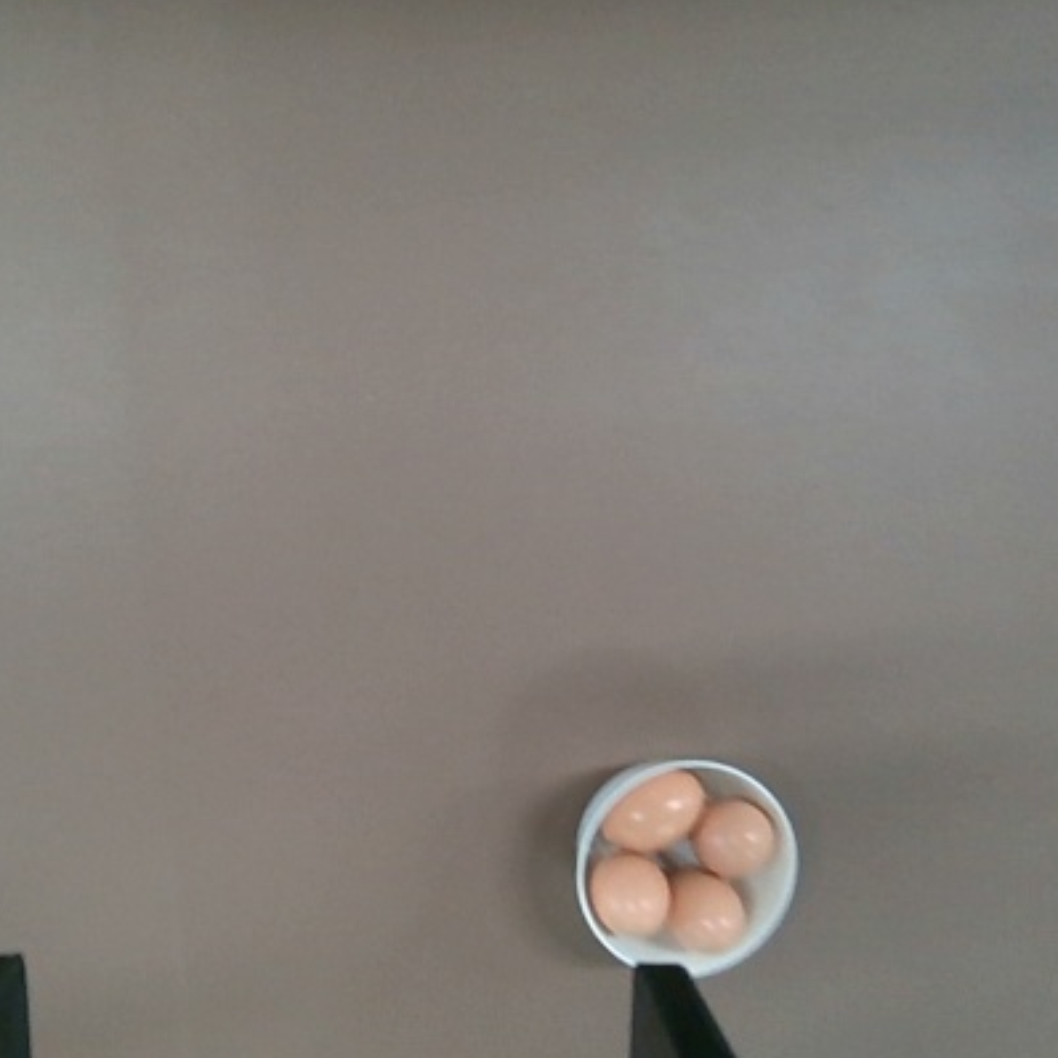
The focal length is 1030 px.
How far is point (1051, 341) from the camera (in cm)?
56.8
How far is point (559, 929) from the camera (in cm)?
58.4
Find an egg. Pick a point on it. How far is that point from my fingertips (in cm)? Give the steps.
Where the fingertips would meet: pixel (339, 984), depth ≈ 16.4 cm
Egg: pixel (657, 812), depth ≈ 54.1 cm
Ahead = object depth - fingertip depth = 54.1 - 16.4 = 37.7 cm
Right of the fingertips ≈ 14.2 cm
Down from the fingertips ≈ 4.6 cm
Total distance = √(ahead² + right² + down²) = √(37.7² + 14.2² + 4.6²) = 40.5 cm
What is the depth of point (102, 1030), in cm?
56.9
